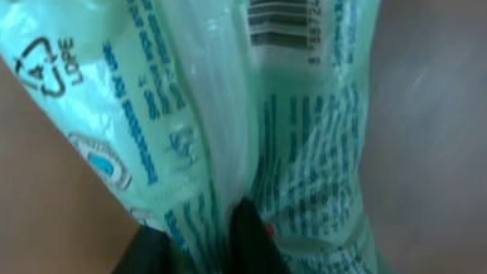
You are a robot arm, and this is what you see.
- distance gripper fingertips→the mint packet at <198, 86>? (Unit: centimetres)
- 3.5 centimetres.
